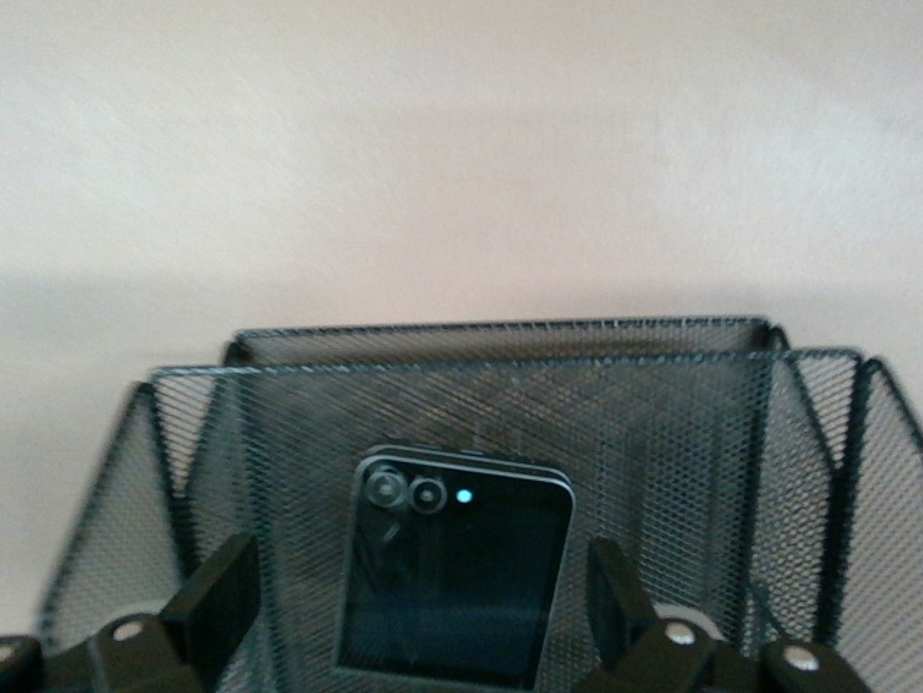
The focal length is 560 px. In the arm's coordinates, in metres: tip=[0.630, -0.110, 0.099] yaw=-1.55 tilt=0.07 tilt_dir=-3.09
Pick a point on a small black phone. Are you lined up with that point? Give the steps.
Small black phone: pixel (459, 530)
Spot straight below the gripper: (430, 524)
Error right in the image ≈ 0.009 m
Error up in the image ≈ -0.002 m
Image right, in the arm's axes = (cos(yaw), sin(yaw)) = (cos(-1.55), sin(-1.55)) = (0.021, -1.000)
Image up, in the arm's axes = (-sin(yaw), cos(yaw)) = (1.000, 0.021)
Move = error right × image right + error up × image up = 0.009 × (0.021, -1.000) + (-0.002) × (1.000, 0.021) = (-0.002, -0.009) m
New position = tip + move = (0.630, -0.110) + (-0.002, -0.009) = (0.628, -0.119) m
Length of the move = √((-0.002)² + (-0.009)²) = 0.009 m
Lined up (within 0.02 m)? 0.009 < 0.02, so yes
